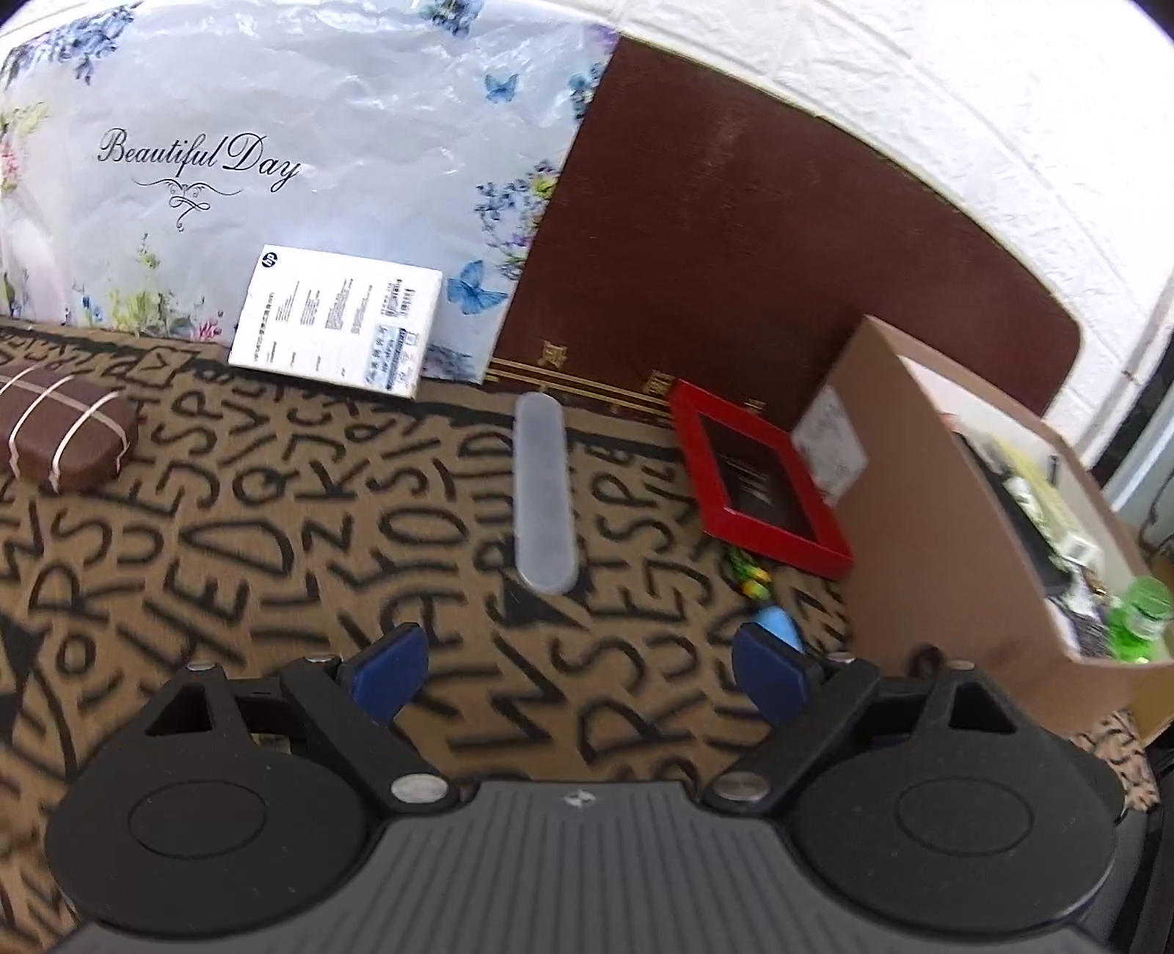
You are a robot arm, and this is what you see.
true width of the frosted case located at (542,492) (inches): 1.2
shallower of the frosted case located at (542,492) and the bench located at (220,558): bench
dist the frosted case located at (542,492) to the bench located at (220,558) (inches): 6.3
